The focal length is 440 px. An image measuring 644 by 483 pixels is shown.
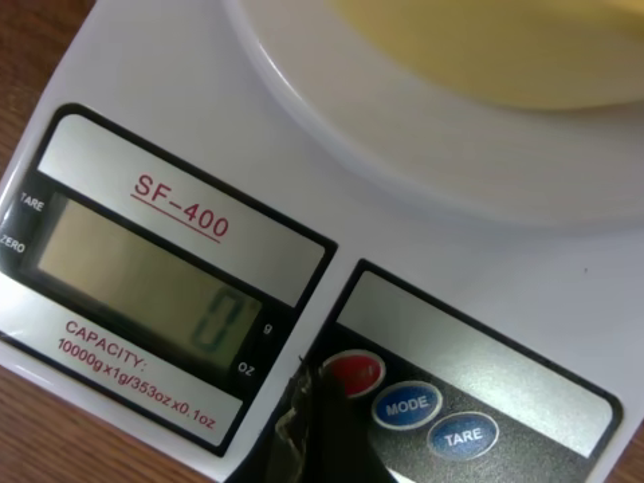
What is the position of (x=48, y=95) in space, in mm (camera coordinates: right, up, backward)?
(-60, 32, -96)

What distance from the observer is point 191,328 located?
0.097 meters

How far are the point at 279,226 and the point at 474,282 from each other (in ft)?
0.145

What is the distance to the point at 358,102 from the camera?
8.2 centimetres

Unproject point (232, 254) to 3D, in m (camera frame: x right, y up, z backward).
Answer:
(-0.020, -0.003, -0.096)

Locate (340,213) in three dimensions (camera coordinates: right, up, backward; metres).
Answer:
(0.004, 0.006, -0.095)

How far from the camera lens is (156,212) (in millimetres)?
96

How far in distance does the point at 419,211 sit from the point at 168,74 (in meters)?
0.062

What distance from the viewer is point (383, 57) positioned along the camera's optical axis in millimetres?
80

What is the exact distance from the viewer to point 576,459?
0.318 ft

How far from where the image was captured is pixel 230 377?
98 mm

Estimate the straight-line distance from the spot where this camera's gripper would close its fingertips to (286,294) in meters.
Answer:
0.023

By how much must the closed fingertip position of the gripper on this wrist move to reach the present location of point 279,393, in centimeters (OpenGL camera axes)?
(-0.9, 0.0, -0.3)

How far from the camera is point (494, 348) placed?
0.314ft

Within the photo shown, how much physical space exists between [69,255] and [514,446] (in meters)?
0.109

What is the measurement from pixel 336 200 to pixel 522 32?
47mm

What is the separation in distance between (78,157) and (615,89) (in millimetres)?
110

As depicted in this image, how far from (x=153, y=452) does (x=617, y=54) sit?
137mm

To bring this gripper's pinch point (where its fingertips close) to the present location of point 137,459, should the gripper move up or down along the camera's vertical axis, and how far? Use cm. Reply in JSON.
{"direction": "down", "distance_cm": 2.3}

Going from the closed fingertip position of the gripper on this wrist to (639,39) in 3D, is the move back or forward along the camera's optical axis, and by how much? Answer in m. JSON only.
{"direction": "back", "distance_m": 0.017}

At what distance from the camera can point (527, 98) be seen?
0.079m

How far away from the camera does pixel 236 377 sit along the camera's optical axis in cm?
9.8
